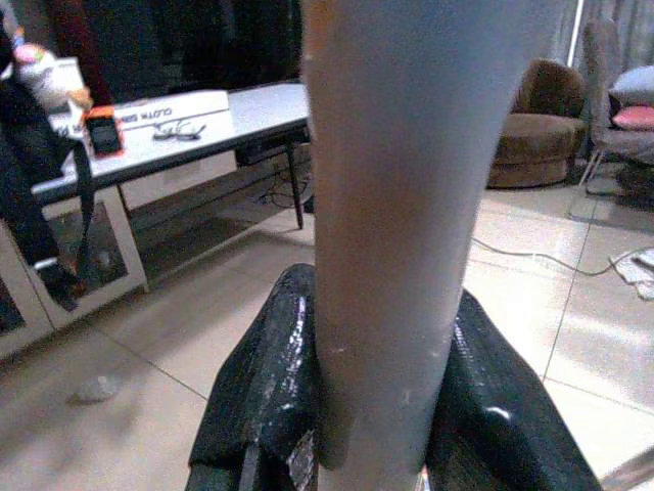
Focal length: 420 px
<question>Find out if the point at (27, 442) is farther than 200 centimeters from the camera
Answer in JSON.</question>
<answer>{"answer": false}</answer>
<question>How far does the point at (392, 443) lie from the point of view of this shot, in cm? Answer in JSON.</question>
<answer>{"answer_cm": 6.4}</answer>
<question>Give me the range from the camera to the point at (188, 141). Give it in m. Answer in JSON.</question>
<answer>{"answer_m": 0.838}</answer>
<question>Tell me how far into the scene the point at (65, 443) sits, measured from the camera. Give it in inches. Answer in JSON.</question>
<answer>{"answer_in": 37.5}</answer>
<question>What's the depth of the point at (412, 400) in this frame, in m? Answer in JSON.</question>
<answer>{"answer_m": 0.061}</answer>
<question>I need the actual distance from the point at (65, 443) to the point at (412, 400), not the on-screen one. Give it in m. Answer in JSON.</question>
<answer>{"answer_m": 1.157}</answer>
